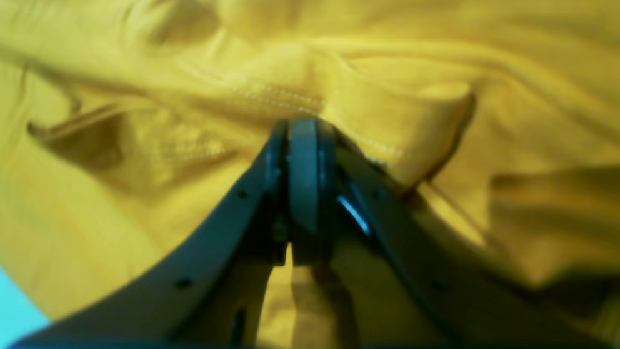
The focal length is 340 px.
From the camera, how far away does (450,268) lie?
6.3cm

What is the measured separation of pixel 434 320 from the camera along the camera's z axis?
5.3 cm

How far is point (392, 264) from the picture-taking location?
6.6 cm

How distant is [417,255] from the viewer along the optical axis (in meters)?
0.07

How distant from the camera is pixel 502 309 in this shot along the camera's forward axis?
53 mm

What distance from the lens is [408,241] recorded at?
6.9cm

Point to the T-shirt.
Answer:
(469,25)

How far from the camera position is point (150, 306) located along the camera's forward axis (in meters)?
0.05

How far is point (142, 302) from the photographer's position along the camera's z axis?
0.05 m
